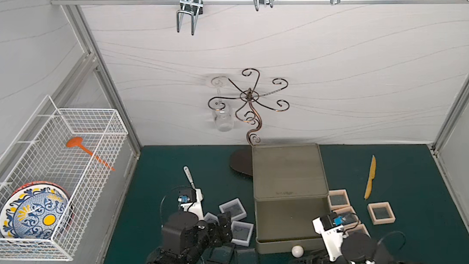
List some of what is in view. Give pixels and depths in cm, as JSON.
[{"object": "white wire basket", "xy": [43, 200], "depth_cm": 63.6}, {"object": "metal spoon", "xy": [186, 169], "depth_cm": 116.0}, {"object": "orange plastic spoon", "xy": [76, 142], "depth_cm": 80.5}, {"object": "clear glass cup", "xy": [223, 123], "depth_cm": 105.5}, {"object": "metal hook", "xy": [193, 4], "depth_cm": 80.1}, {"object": "blue yellow patterned plate", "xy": [39, 210], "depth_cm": 63.9}]
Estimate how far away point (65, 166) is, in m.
0.76
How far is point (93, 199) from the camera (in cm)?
67.6
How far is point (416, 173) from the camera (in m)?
1.17
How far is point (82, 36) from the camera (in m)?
0.89
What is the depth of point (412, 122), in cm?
118.5
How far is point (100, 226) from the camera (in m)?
1.02
